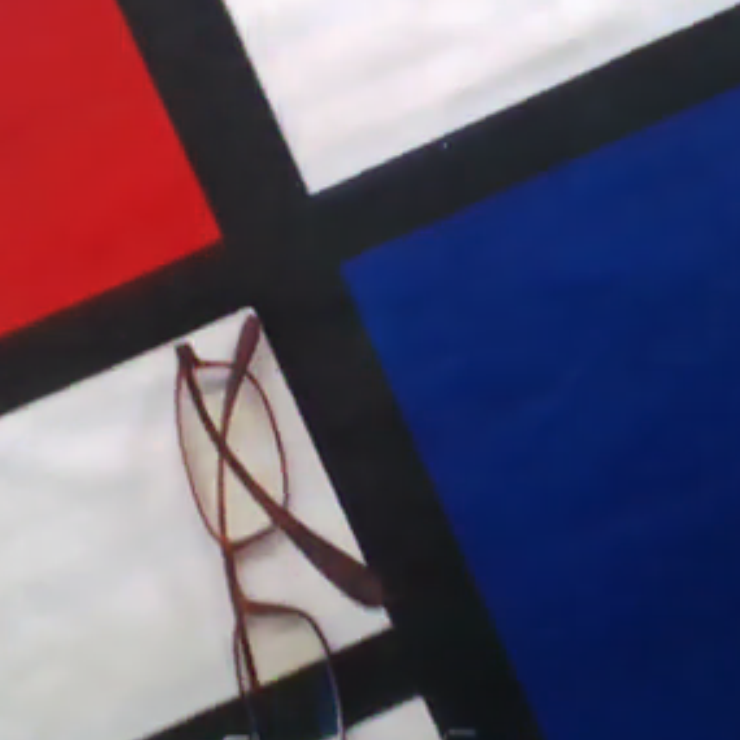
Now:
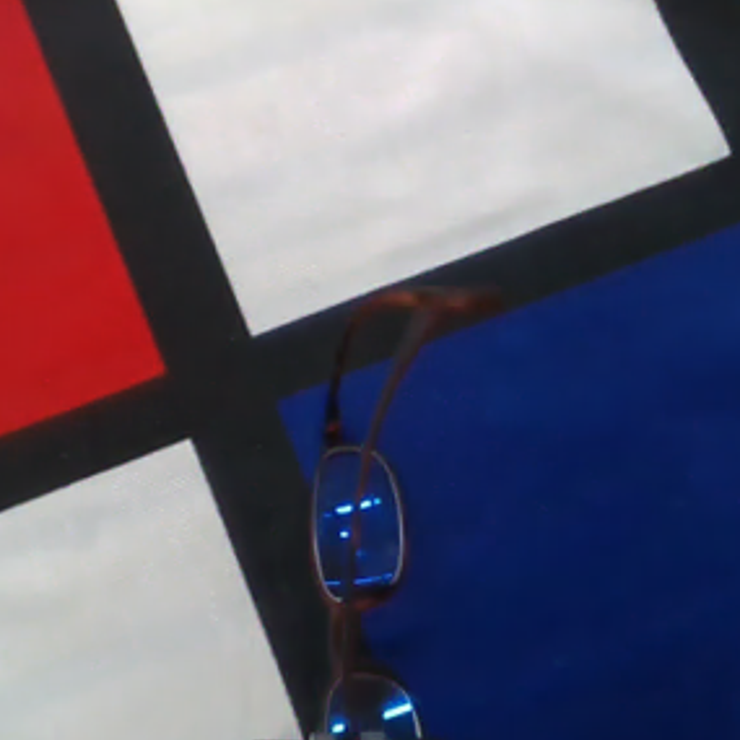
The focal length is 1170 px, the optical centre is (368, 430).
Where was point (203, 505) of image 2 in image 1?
[270, 375]
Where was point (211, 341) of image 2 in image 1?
[268, 201]
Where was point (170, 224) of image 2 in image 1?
[215, 68]
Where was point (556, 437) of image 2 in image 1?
[636, 292]
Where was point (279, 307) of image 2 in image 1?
[338, 160]
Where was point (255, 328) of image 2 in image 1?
[314, 186]
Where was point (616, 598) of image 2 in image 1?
[697, 460]
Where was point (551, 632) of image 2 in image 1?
[629, 496]
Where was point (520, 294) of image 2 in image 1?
[598, 135]
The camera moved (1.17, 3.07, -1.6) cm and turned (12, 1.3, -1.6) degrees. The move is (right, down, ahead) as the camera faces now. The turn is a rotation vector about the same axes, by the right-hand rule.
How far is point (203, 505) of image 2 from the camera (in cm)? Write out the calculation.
Match in image 1: (270, 375)
Lens distortion: small
Corrected for the turn = (270, 375) rotated by (-12, -1.3, 1.6) degrees = (240, 619)
Disparity in y = 619 - 505 = 114 px
Pixels from centre = 619 - 430 = 189 px
Depth = (focal length * move down - pixels from centre * move ahead) / disparity = (1170 * 3.07 - 189 * (-1.6)) / 114 = (3591.9 - (-302.4)) / 114 = 3894.3 / 114 = 34.2 cm
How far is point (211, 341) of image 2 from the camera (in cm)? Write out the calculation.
Match in image 1: (268, 201)
Lens distortion: small
Corrected for the turn = (268, 201) rotated by (-12, -1.3, 1.6) degrees = (246, 446)
Disparity in y = 446 - 341 = 105 px
Pixels from centre = 446 - 430 = 16 px
Depth = (focal length * move down - pixels from centre * move ahead) / disparity = (1170 * 3.07 - 16 * (-1.6)) / 105 = (3591.9 - (-25.6)) / 105 = 3617.5 / 105 = 34.5 cm
